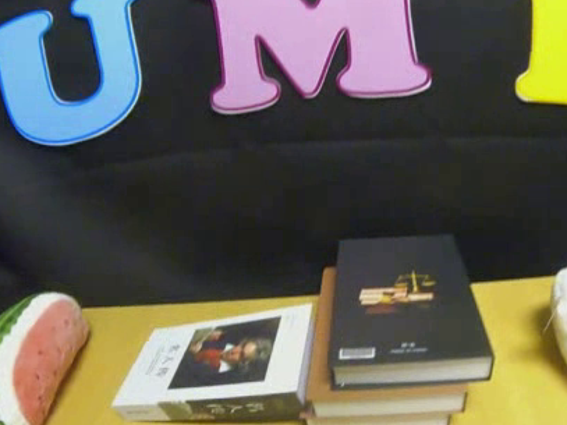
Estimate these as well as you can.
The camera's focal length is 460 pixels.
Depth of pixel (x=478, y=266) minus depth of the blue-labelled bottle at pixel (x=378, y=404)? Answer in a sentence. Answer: No blue-labelled bottle in view, so I can't say.
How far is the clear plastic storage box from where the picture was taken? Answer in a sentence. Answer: The camera can't see the clear plastic storage box from here.
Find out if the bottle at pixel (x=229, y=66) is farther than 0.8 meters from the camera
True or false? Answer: There isn't a bottle in this view.
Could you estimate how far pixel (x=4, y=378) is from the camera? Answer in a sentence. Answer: In camera coordinates, pixel (x=4, y=378) has a depth of 0.510 meters.
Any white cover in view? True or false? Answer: True.
